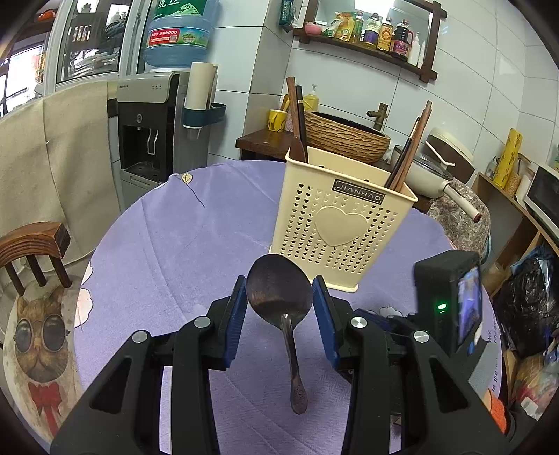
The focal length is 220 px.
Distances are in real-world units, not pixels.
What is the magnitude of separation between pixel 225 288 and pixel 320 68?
1157 millimetres

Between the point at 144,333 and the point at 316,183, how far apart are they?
178mm

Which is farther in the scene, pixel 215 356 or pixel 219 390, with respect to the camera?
pixel 219 390

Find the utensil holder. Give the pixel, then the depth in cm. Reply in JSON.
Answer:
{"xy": [341, 224], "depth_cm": 21.7}

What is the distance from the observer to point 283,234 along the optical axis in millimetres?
239

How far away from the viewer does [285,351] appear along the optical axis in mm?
195

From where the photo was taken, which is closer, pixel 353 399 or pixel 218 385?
pixel 353 399

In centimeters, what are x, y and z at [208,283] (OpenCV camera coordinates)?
(-8.6, 7.0, 24.3)

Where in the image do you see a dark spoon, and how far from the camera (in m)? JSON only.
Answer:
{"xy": [280, 291], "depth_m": 0.111}

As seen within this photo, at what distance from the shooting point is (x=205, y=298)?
0.744ft

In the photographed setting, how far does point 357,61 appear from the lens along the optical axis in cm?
82.1

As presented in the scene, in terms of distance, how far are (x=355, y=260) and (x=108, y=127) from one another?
3.226 ft

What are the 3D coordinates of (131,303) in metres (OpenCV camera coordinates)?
(-0.170, 0.089, 0.190)

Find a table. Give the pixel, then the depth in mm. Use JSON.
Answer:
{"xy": [168, 245], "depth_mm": 274}

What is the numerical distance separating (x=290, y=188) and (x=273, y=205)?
0.677 feet

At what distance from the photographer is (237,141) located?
78.1 centimetres

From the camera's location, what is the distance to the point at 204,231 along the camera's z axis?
31.3 centimetres

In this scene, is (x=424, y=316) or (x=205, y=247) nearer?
(x=424, y=316)

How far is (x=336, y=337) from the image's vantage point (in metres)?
0.073

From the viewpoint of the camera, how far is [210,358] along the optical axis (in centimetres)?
6.4
